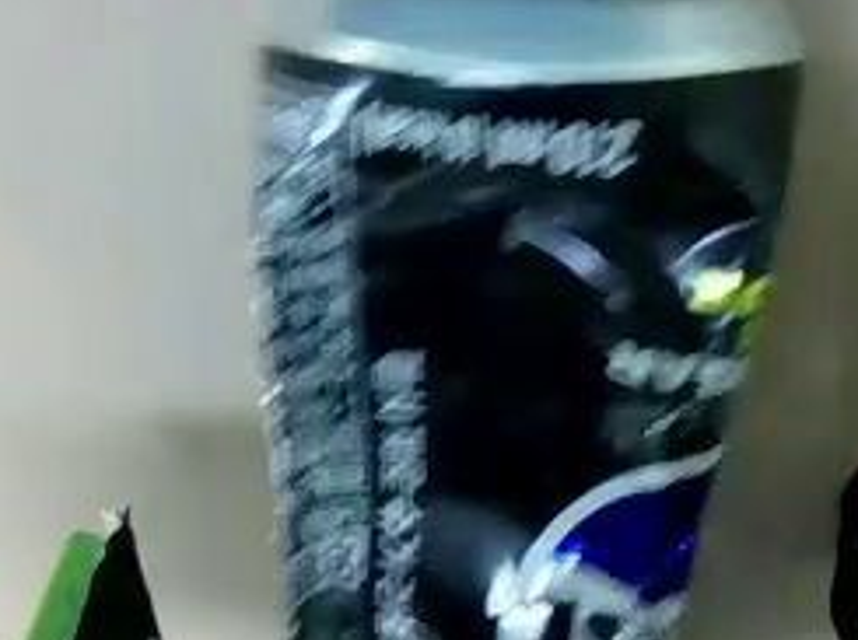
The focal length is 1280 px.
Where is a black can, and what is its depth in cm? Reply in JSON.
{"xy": [523, 159], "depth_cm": 10.2}
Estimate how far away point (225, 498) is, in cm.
16.9
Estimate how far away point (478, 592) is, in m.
0.115
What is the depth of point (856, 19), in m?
0.135
